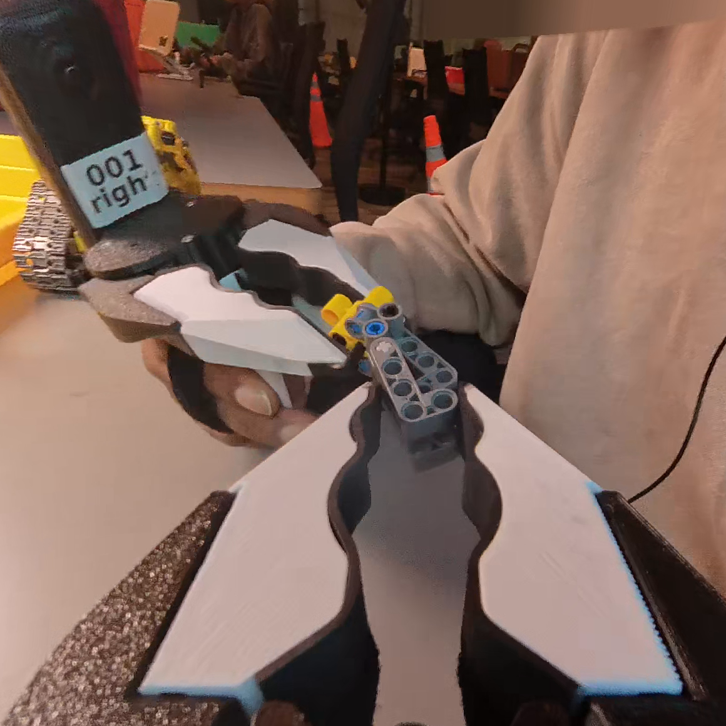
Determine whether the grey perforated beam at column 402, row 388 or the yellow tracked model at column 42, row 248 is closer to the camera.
the grey perforated beam
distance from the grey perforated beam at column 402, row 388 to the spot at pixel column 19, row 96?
about 0.182 m
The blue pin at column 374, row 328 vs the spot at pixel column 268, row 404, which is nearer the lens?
the blue pin at column 374, row 328
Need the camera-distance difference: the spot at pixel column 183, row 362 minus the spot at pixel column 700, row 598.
about 0.153 m
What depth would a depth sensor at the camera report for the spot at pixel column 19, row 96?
about 0.213 m
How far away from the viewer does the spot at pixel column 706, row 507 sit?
about 0.155 m
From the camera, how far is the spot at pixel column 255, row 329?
about 0.172 m
